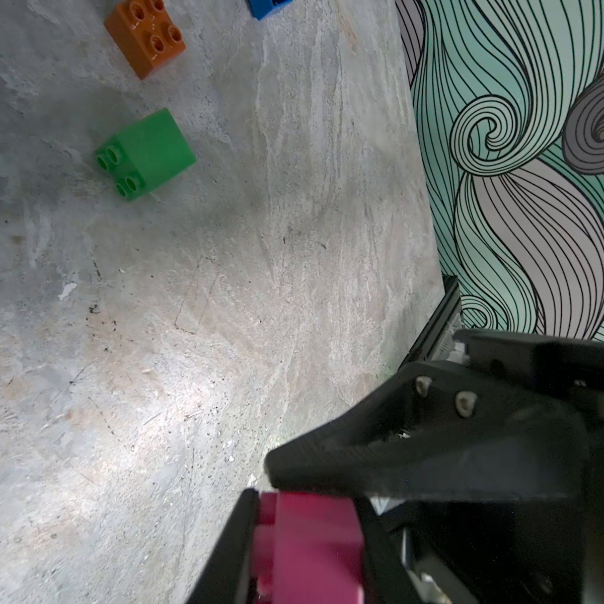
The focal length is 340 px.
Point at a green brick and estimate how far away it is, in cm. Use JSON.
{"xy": [143, 156], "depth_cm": 19.7}
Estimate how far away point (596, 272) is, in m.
0.542
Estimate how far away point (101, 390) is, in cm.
20.7
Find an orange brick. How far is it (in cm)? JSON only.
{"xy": [147, 36], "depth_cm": 21.0}
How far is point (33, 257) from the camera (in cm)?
18.3
